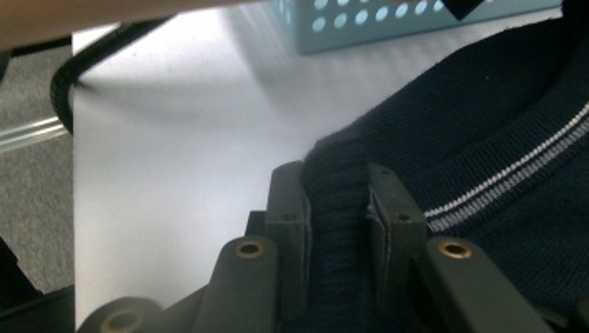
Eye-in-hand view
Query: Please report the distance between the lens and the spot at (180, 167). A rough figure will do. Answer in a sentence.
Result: Looking through the camera, the spot at (180, 167) is about 19 centimeters away.
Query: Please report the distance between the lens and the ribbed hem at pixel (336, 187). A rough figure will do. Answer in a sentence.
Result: Looking through the camera, the ribbed hem at pixel (336, 187) is about 10 centimeters away.
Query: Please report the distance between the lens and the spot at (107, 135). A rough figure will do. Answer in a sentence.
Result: Looking through the camera, the spot at (107, 135) is about 20 centimeters away.
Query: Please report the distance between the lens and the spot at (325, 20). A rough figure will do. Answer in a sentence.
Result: Looking through the camera, the spot at (325, 20) is about 23 centimeters away.
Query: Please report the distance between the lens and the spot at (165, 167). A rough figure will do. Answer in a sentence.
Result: Looking through the camera, the spot at (165, 167) is about 19 centimeters away.
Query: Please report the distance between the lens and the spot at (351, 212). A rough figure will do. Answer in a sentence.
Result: Looking through the camera, the spot at (351, 212) is about 9 centimeters away.
